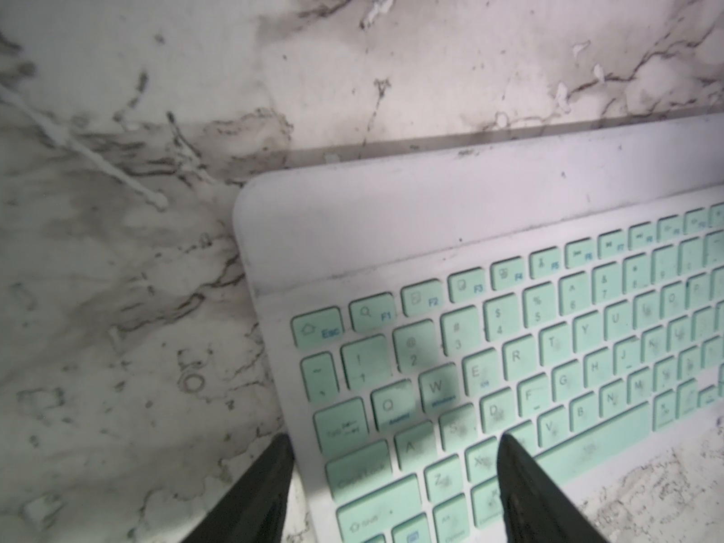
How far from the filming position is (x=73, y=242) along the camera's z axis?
0.07m

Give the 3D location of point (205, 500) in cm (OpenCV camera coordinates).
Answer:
(-4.4, 6.0, 8.8)

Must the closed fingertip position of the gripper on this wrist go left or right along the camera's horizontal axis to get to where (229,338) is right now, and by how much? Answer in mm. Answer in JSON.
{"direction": "left", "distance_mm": 43}

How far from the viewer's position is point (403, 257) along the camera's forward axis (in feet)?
0.28

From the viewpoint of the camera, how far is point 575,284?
0.10 meters

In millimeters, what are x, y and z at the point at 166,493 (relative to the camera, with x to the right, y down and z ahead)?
(-52, 56, 85)

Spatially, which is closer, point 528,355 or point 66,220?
point 66,220

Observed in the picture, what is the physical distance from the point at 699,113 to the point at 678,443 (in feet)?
0.46

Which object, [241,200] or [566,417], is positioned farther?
[566,417]

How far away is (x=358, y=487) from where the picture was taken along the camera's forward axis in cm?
8.9

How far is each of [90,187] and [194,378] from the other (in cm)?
4.8

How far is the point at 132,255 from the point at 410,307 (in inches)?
2.78

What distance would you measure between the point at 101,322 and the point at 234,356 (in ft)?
0.10

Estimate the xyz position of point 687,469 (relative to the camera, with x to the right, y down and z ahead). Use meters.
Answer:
(0.178, 0.101, 0.149)

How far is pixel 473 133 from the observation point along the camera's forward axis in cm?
9.0

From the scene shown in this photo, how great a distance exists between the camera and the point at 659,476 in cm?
14.3

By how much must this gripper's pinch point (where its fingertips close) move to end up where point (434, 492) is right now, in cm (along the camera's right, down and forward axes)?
(1.6, 1.5, 0.1)

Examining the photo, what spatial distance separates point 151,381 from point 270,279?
3.9 centimetres

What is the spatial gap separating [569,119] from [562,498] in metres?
0.10

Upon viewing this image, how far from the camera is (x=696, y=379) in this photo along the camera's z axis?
5.09 inches

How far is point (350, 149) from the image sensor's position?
3.26 inches

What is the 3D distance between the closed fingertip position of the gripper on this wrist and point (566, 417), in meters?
0.07

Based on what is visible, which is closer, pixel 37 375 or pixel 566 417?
pixel 37 375

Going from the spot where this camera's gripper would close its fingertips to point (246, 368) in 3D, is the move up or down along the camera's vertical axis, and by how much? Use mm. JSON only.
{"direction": "up", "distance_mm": 27}

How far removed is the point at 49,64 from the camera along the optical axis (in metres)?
0.07
